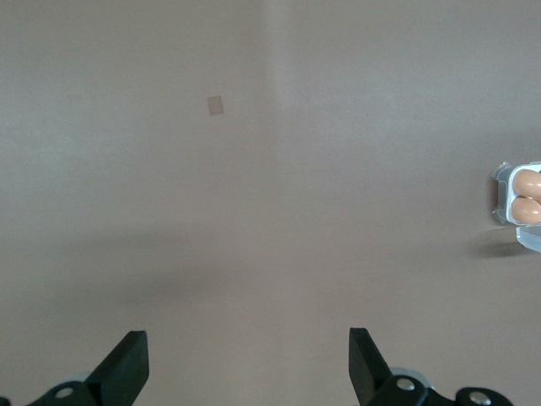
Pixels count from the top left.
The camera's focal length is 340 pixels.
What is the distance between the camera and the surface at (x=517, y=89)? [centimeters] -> 57.0
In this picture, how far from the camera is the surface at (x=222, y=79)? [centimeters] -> 55.1
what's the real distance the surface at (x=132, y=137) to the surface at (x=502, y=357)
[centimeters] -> 77.1
